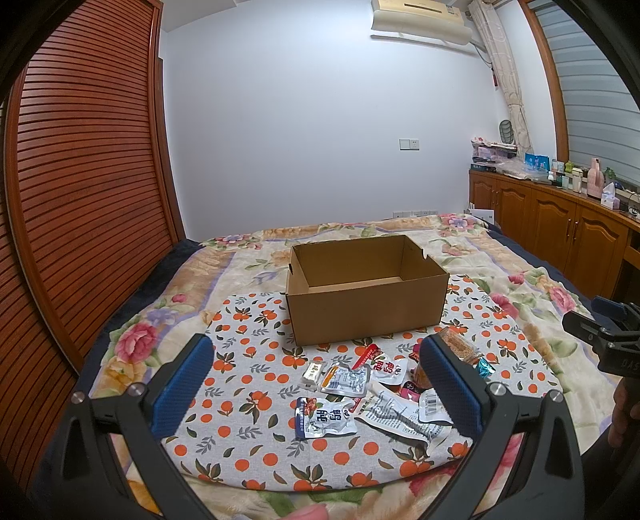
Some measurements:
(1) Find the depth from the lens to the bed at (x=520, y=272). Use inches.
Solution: The depth is 25.3 in.
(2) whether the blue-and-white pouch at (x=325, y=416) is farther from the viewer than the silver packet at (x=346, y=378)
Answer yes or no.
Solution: No.
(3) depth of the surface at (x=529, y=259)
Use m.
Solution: Depth: 0.719 m.
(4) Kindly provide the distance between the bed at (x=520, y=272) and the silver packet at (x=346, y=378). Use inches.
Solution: Looks like 28.9 in.
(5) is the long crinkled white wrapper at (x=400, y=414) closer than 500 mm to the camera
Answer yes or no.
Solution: Yes.
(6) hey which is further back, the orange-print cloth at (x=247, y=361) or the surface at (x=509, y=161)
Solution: The surface at (x=509, y=161) is more distant.
